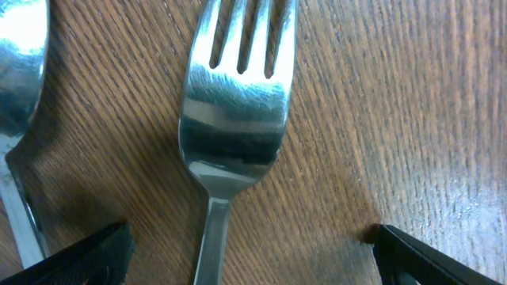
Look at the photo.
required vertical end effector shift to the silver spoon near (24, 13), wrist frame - 2.9 in up
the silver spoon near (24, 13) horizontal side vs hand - left
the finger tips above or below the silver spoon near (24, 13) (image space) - below
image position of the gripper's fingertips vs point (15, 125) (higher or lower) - lower
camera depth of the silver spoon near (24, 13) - 2.5 in
